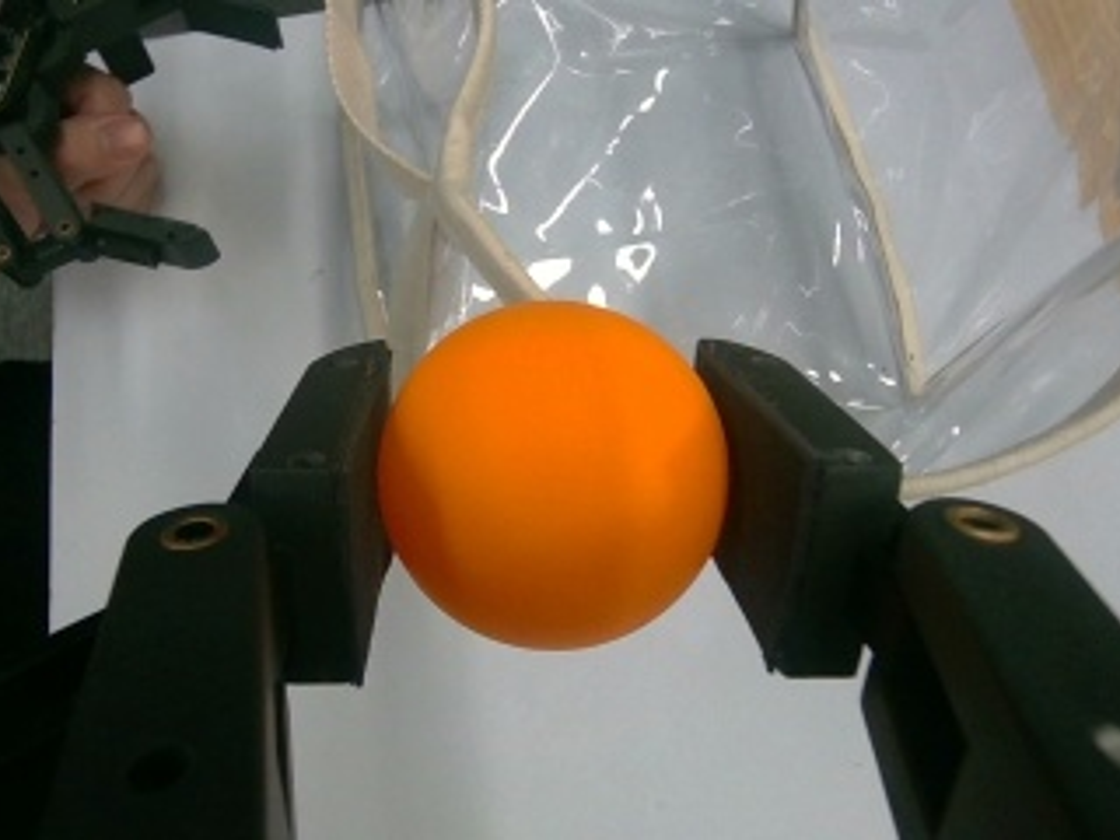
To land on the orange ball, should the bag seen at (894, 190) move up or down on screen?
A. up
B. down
B. down
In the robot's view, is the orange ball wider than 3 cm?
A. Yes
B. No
A. Yes
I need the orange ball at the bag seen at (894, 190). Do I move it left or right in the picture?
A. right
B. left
A. right
